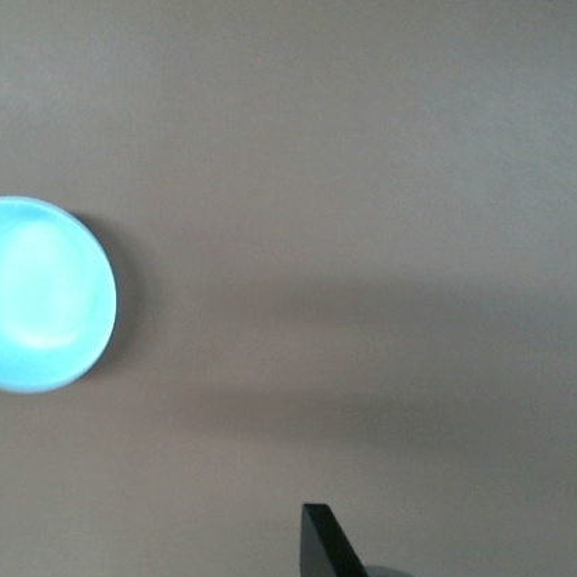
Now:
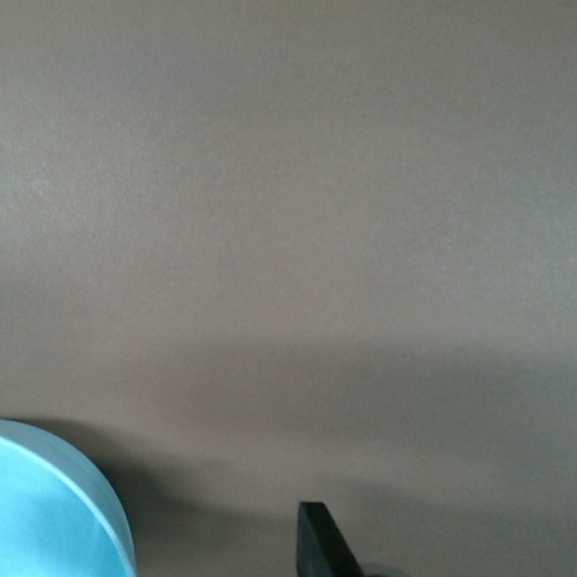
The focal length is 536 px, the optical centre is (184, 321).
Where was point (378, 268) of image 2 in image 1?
[230, 117]
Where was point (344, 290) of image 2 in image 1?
[212, 130]
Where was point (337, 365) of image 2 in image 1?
[210, 172]
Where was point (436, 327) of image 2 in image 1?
[261, 149]
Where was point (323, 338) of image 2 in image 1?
[203, 158]
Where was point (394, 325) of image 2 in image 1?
[239, 148]
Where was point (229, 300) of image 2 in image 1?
[152, 139]
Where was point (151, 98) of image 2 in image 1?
[102, 25]
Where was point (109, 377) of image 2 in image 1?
[90, 185]
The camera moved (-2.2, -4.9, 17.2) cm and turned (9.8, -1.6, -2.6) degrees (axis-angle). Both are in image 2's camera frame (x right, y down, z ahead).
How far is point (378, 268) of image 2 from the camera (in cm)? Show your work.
Match in image 1: (230, 117)
Lens distortion: small
With the camera's turn undone = (230, 117) rotated by (-9.8, 1.6, 2.6) degrees = (249, 218)
Shift in x = 249 - 378 = -129 px
Pixels from centre = 249 - 184 = 65 px
Depth = (focal length * move right - pixels from centre * move ahead) / shift = (536 * (-2.2) - 65 * 17.2) / (-129) = (-1179.2 - 1118) / (-129) = -2297.2 / (-129) = 17.8 cm
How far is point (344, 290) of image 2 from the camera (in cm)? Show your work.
Match in image 1: (212, 130)
Lens distortion: small
With the camera's turn undone = (212, 130) rotated by (-9.8, 1.6, 2.6) degrees = (232, 230)
Shift in x = 232 - 344 = -112 px
Pixels from centre = 232 - 184 = 48 px
Depth = (focal length * move right - pixels from centre * move ahead) / shift = (536 * (-2.2) - 48 * 17.2) / (-112) = (-1179.2 - 825.6) / (-112) = -2004.8 / (-112) = 17.9 cm
